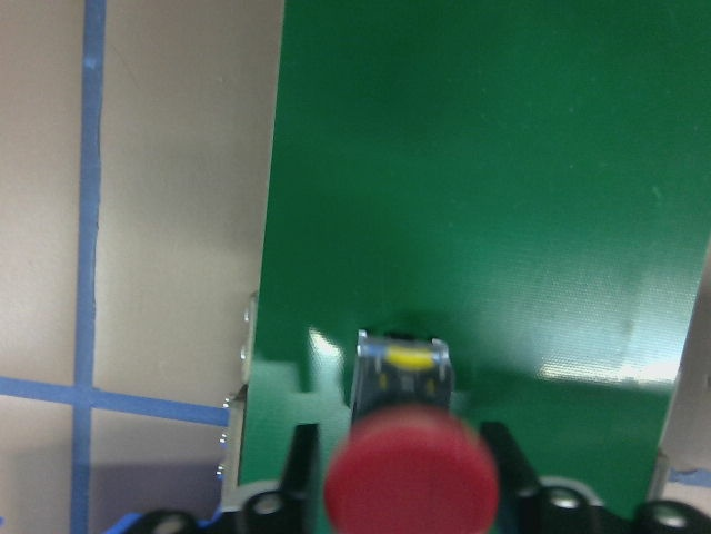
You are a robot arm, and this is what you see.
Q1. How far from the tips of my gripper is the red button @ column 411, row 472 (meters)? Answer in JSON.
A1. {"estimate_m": 0.029}

